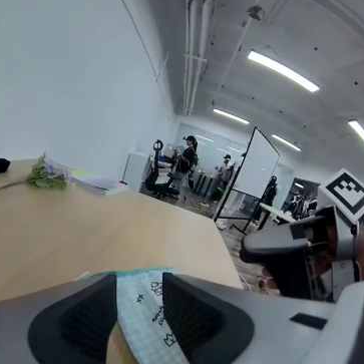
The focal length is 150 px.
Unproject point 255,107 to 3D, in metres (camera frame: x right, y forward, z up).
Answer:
(2.522, 4.961, 2.466)

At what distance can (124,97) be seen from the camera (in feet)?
4.870

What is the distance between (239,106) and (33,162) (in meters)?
5.734

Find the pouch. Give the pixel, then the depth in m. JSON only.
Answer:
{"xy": [148, 334], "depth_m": 0.120}

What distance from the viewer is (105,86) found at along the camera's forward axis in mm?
1069

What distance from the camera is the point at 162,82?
267.6 centimetres

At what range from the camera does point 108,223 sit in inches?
13.36

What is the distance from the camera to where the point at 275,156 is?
8.683 ft

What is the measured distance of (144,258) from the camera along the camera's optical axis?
10.77 inches

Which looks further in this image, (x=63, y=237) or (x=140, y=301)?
(x=63, y=237)

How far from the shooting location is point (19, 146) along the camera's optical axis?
46.5 cm

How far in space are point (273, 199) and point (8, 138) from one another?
5478 millimetres

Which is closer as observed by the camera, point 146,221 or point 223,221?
point 146,221

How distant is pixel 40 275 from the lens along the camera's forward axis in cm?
12.5

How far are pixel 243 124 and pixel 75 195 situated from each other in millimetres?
5749

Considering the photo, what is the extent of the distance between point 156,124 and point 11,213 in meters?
3.319

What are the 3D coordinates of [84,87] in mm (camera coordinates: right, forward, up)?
(-616, 827, 684)

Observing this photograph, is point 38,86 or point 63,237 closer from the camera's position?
point 63,237
